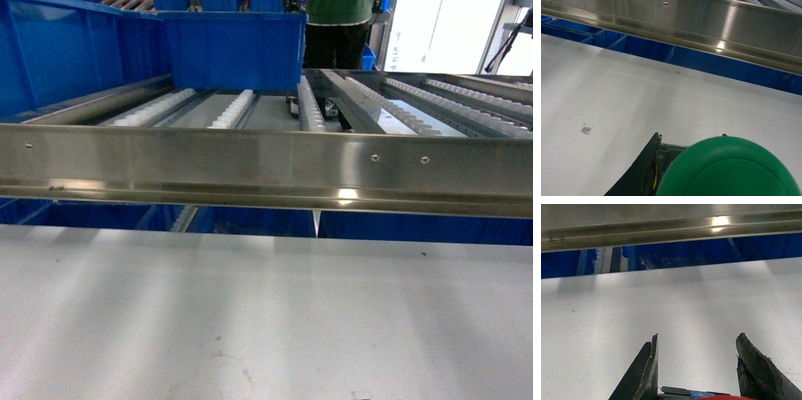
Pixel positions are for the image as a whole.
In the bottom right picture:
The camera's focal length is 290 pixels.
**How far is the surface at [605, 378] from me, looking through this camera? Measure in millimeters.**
324 millimeters

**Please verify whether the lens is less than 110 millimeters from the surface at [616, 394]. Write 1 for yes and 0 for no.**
1

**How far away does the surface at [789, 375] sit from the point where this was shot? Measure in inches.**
12.7 inches

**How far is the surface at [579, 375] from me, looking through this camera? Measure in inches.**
12.9 inches

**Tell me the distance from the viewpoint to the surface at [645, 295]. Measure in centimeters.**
40.5 centimeters

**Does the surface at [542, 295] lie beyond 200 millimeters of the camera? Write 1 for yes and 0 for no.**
1

